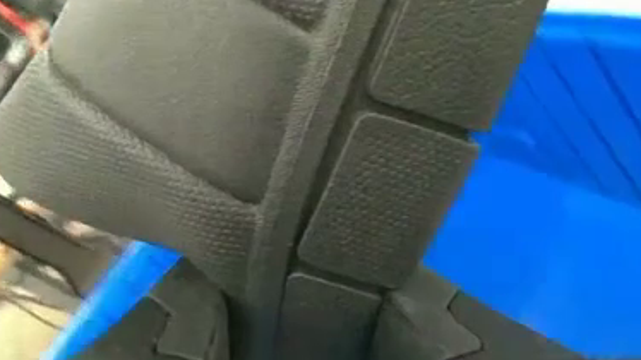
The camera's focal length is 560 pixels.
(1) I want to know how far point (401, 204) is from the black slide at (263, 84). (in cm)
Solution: Roughly 2.5 cm in a straight line.
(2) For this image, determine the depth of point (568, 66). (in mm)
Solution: It's 325 mm away.
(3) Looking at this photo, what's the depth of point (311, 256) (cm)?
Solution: I'd estimate 7.9 cm.
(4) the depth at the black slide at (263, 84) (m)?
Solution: It's 0.075 m away.
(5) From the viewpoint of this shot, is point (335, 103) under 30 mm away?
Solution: No.
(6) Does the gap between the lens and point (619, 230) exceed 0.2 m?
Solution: Yes.
